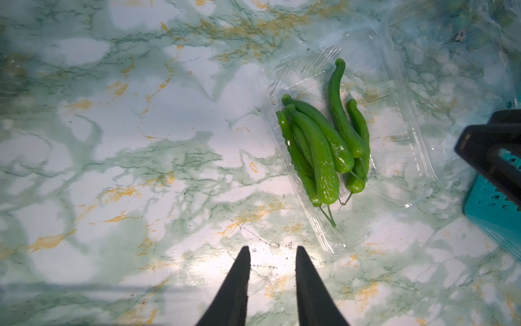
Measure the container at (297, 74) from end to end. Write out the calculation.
Real size ≈ 23.1 cm
Edges: (312, 42), (387, 221)
Apparent size = √((387 - 312)² + (221 - 42)²) = 194 px
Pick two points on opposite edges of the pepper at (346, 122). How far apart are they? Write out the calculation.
Real size ≈ 9.4 cm
Edges: (334, 71), (354, 157)
Apparent size = √((354 - 334)² + (157 - 71)²) = 88 px
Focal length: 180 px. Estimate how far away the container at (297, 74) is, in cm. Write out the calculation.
Distance from the camera = focal length · real size / apparent size = 180 · 23.1 / 194 = 21.4 cm
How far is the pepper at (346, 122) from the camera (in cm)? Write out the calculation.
Distance from the camera = focal length · real size / apparent size = 180 · 9.4 / 88 = 19.2 cm
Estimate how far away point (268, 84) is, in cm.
20.3
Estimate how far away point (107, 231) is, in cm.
17.3
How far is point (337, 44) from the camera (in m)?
0.22
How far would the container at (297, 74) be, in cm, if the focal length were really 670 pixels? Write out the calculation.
Distance from the camera = focal length · real size / apparent size = 670 · 23.1 / 194 = 79.8 cm
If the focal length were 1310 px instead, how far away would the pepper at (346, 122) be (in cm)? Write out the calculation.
Distance from the camera = focal length · real size / apparent size = 1310 · 9.4 / 88 = 139.9 cm
